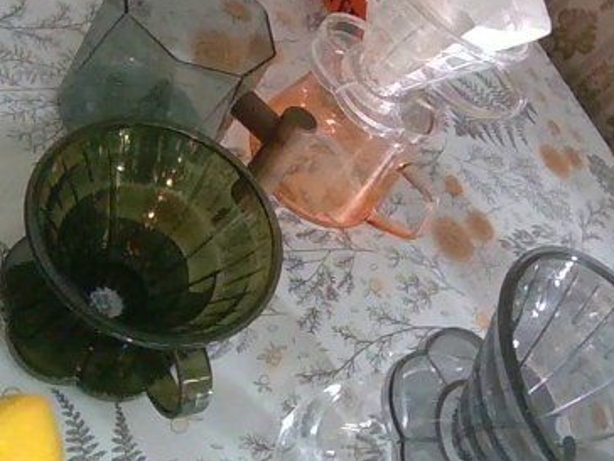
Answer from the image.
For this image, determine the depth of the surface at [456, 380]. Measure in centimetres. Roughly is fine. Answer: 29
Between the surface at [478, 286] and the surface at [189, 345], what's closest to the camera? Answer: surface at [189, 345]
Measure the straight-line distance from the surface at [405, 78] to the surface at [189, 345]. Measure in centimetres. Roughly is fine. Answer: 19
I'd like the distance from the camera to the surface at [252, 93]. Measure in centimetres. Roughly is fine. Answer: 34
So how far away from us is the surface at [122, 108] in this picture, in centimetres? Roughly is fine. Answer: 33
